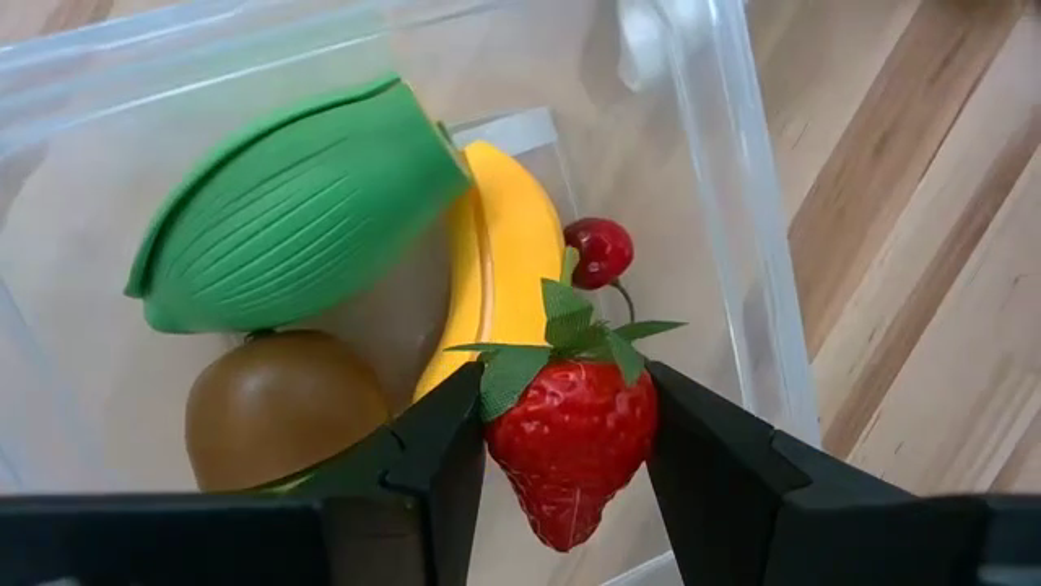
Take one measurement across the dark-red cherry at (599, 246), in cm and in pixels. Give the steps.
True span ≈ 2.2 cm
Endpoints: (594, 218), (606, 283)
Span in the image = √((606 - 594)² + (283 - 218)²) = 66 px
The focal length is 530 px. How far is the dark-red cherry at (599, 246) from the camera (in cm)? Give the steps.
Depth = focal length × true span / span in the image = 530 × 2.2 / 66 = 17.7 cm
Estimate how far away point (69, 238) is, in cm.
15.1
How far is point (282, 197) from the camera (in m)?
0.12
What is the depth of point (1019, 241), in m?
0.24
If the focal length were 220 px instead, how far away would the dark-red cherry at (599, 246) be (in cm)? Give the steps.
Depth = focal length × true span / span in the image = 220 × 2.2 / 66 = 7.3 cm
